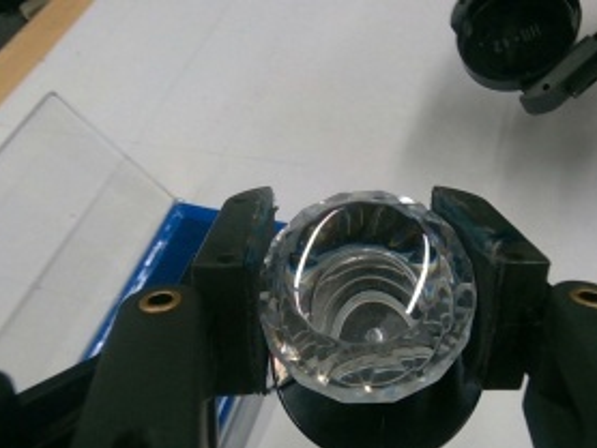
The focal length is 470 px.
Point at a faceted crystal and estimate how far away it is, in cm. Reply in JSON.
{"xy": [368, 296], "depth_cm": 9.9}
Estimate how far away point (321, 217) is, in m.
0.100
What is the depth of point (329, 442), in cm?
9.8
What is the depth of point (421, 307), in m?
0.094
